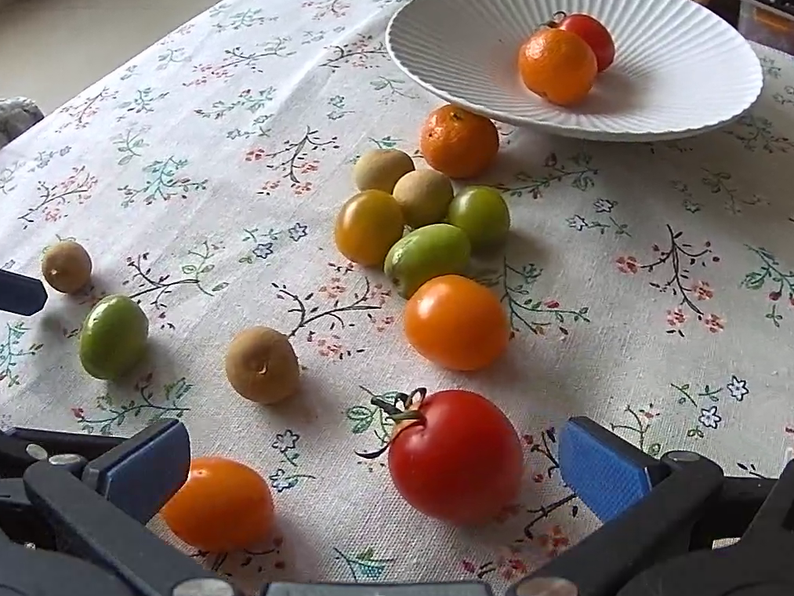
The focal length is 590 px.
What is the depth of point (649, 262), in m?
0.229
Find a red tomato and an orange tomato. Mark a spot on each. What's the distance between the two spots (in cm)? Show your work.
Red tomato: at (452, 456), depth ≈ 15.3 cm
Orange tomato: at (217, 499), depth ≈ 15.8 cm
Offset across the image ≈ 6.9 cm
Depth offset = 15.8 - 15.3 = 0.5 cm
Straight-line distance = √(offset across the image² + depth offset²) = √(6.9² + 0.5²) = 6.9 cm
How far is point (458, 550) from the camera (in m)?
0.165
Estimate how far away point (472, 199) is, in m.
0.233
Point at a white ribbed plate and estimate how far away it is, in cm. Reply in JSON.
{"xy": [677, 67], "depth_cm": 28.9}
